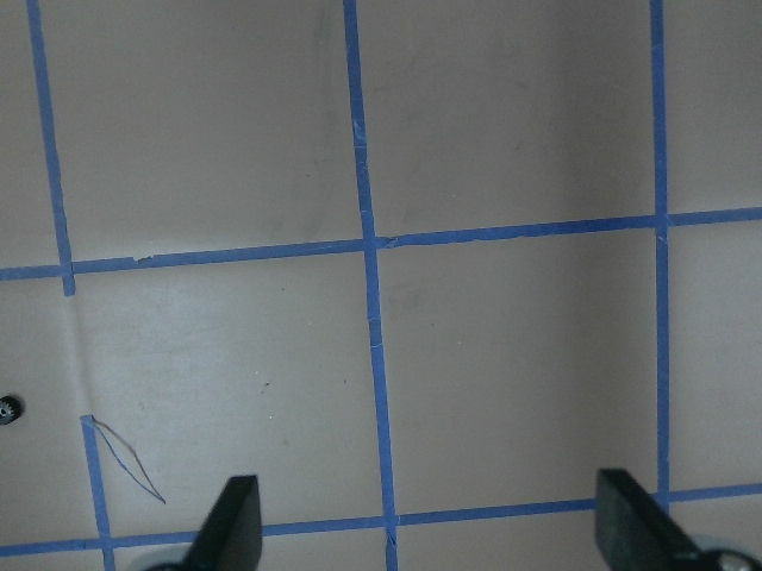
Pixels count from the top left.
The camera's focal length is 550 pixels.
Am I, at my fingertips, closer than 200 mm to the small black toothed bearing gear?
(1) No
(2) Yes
(1)
